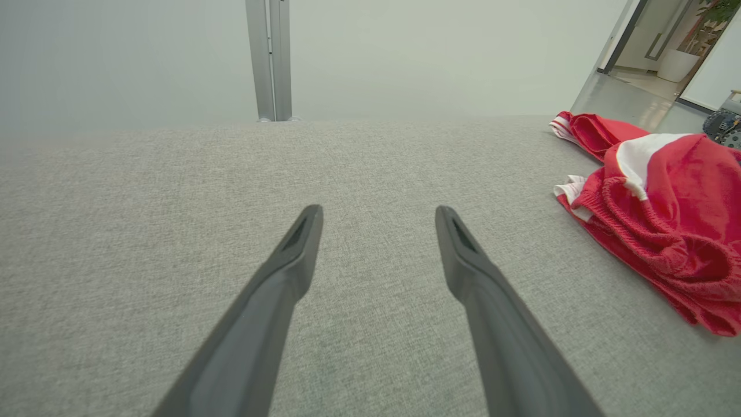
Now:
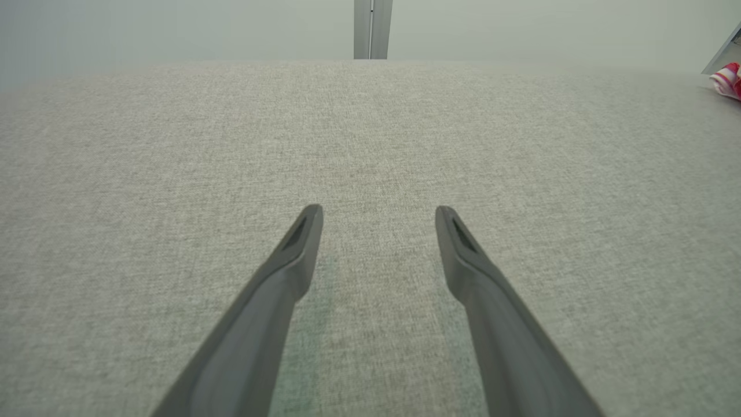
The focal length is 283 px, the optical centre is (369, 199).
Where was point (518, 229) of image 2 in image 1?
[324, 303]
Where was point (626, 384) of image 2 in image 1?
out of view
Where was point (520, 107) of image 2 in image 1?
[368, 172]
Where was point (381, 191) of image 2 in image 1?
[201, 279]
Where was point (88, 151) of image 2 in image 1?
out of view
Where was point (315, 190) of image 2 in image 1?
[133, 286]
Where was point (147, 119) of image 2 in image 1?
out of view
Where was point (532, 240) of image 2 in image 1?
[334, 313]
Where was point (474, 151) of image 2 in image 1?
hidden
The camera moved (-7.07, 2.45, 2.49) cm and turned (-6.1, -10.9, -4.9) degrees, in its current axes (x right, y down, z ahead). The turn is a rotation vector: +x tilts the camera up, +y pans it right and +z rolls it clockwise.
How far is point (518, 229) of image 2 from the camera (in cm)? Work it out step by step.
Match in image 1: (324, 303)
Lens distortion: small
Without the rotation = (324, 303) rotated by (6.1, 10.9, 4.9) degrees = (372, 267)
Parallax in x = 372 − 518 = -146 px
Pixels from centre = 372 − 369 = 3 px
Depth = (focal length × move right − pixels from centre × move ahead) ÷ parallax = (283 × (-7.07) − 3 × 2.49) ÷ (-146) = (-2000.81 − 7.47) ÷ (-146) = -2008.28 ÷ (-146) = 13.8 cm
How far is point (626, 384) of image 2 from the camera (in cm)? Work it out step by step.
Match in image 1: out of view, so can't triangulate
Depth by eye ≈ 9.4 cm
